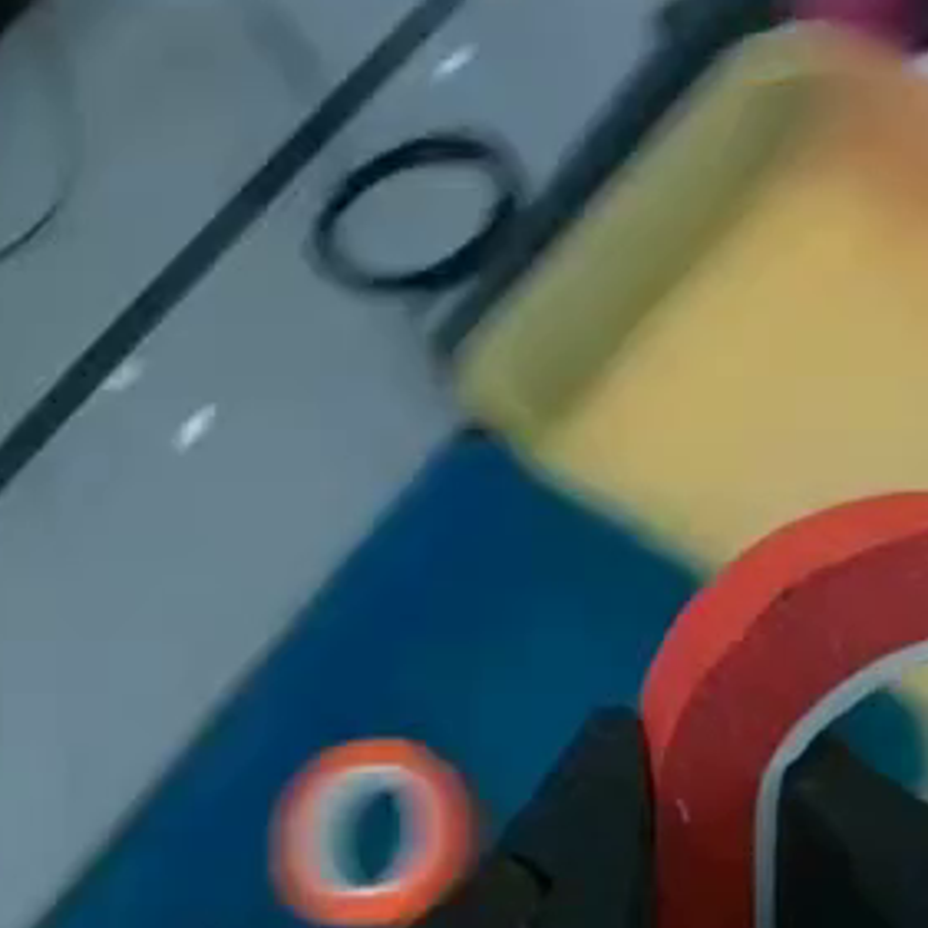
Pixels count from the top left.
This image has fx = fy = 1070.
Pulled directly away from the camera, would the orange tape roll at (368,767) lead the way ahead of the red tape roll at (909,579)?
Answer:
yes
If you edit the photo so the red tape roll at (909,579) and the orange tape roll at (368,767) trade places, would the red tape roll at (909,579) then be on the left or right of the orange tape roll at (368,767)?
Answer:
left
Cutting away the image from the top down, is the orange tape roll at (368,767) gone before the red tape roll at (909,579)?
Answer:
no
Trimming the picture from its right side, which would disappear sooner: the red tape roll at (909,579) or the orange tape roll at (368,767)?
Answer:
the red tape roll
